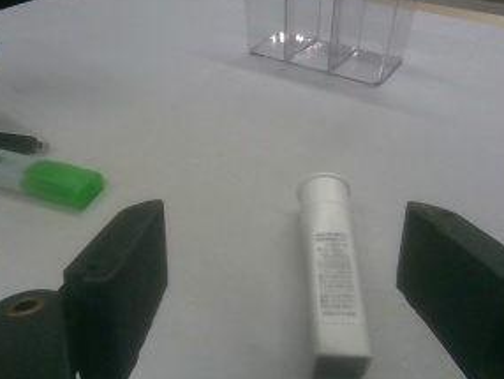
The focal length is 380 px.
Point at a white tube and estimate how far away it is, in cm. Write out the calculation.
Pixel: (333, 270)
Edges: (319, 174), (345, 377)
Apparent span = √((345 - 319)² + (377 - 174)²) = 205 px
Actual span ≈ 9.0 cm
Distance from the camera = focal length · actual span / apparent span = 380 · 9.0 / 205 = 16.7 cm
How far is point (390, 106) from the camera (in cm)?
27.7
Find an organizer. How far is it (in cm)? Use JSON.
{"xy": [333, 32], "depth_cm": 28.9}
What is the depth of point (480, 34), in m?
0.360
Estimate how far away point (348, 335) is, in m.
0.133
